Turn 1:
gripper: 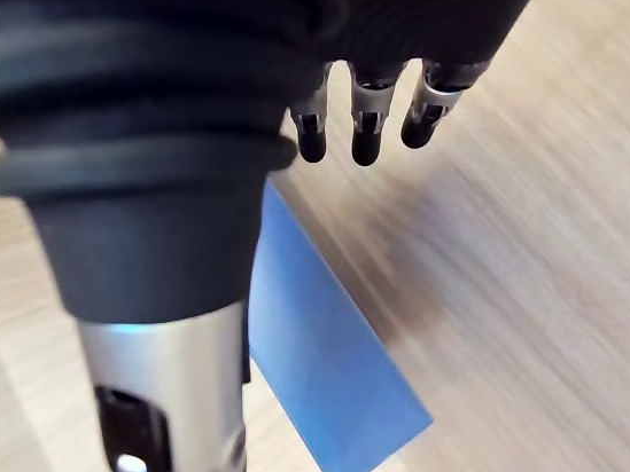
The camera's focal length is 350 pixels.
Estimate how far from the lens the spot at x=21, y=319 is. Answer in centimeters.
approximately 29.0 cm
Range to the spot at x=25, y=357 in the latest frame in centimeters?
approximately 27.9 cm
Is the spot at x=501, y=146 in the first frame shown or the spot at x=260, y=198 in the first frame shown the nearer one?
the spot at x=260, y=198 in the first frame shown
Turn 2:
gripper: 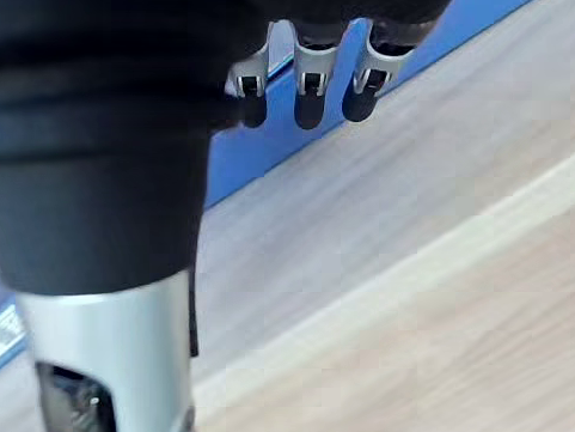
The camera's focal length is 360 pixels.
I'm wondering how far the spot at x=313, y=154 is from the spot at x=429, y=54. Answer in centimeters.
approximately 7.8 cm
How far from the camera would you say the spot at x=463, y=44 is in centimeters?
approximately 19.2 cm
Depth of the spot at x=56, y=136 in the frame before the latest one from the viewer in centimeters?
approximately 4.2 cm
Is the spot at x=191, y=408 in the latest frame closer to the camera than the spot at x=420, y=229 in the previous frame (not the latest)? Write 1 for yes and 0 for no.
1
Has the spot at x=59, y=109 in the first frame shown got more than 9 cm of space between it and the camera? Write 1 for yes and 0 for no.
0
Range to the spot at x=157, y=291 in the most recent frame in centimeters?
approximately 6.0 cm
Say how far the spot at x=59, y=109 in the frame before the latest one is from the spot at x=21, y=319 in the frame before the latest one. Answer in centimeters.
approximately 34.6 cm
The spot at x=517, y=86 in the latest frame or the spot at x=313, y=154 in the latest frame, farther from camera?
the spot at x=313, y=154 in the latest frame
